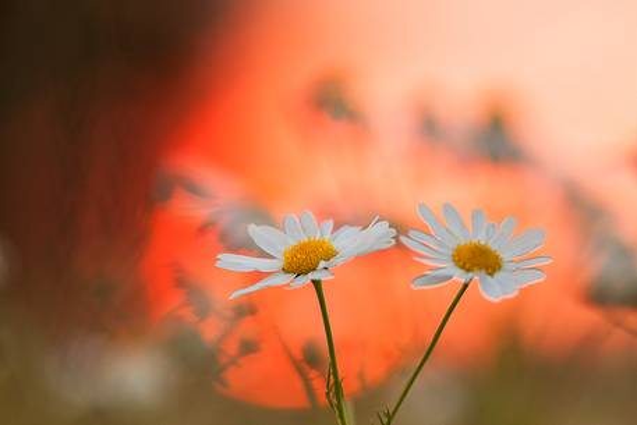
How long is the daisy flower at x=305, y=250, as best you can tell? Roughly is fine. -> 4 cm
